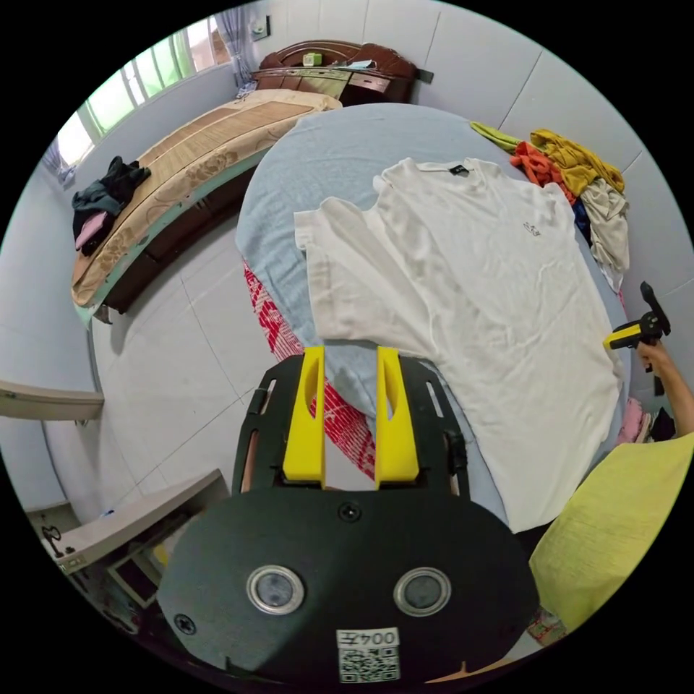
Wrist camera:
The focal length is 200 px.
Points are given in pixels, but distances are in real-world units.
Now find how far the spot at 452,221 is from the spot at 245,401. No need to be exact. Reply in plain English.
I get 136 cm.
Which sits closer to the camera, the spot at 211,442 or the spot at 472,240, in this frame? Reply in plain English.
the spot at 472,240
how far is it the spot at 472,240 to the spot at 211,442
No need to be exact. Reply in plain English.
169 cm
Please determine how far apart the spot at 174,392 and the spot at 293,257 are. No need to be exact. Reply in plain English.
158 cm
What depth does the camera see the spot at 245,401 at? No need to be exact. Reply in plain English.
Maybe 120 cm.
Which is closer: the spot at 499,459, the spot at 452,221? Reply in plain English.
Looks like the spot at 499,459.
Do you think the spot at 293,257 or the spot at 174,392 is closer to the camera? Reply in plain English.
That would be the spot at 293,257.
